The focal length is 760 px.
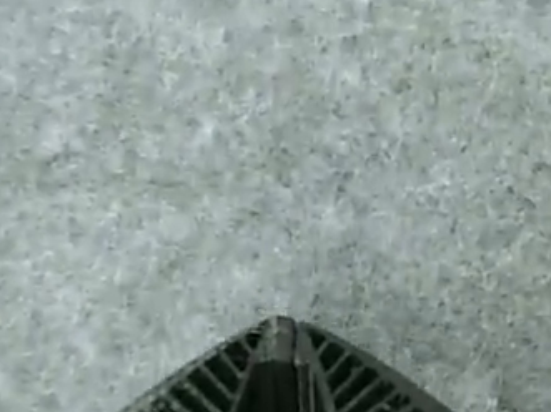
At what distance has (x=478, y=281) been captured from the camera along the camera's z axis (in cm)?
13.2

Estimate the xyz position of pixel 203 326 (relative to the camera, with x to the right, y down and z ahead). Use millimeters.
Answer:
(-13, 21, 136)

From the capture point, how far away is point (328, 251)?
135 mm

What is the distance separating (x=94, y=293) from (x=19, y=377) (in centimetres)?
2.0

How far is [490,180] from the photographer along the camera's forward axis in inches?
5.28

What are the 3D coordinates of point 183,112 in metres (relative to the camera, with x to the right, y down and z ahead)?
(-0.017, -0.017, 0.140)

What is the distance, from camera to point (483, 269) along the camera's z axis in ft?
0.435

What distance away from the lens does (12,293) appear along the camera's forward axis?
5.49 inches

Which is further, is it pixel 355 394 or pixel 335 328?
pixel 335 328

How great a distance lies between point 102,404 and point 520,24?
10.1 cm

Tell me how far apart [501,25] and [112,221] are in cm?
7.9

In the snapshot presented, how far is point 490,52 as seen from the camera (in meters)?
0.136

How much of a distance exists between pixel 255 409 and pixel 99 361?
0.117ft

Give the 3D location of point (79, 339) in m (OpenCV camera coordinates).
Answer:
(-0.035, 0.024, 0.137)

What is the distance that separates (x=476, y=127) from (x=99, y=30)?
72 mm

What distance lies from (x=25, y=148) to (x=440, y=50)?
7.8 cm

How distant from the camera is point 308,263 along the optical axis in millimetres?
135

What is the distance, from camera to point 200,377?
11.2cm

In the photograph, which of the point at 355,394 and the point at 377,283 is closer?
the point at 355,394

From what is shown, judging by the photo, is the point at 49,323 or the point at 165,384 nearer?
the point at 165,384

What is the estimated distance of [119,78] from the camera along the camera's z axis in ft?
0.466
